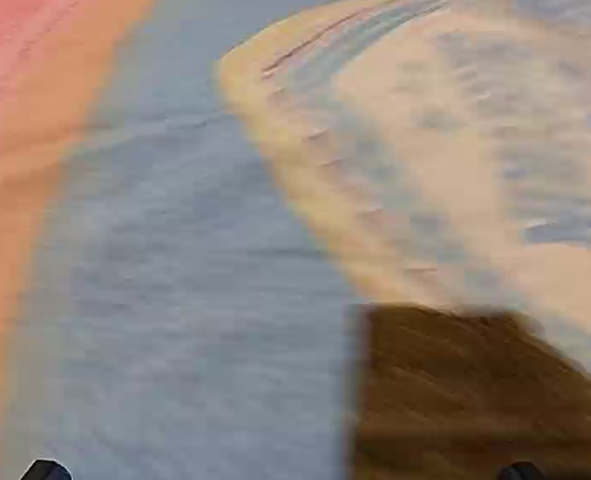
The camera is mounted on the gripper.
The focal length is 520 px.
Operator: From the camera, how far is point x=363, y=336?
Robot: 151 millimeters
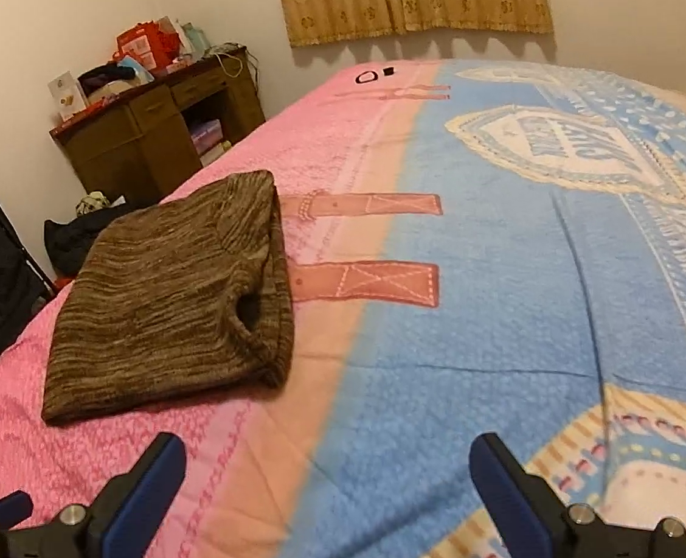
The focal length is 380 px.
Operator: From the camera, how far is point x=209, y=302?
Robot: 233 millimeters
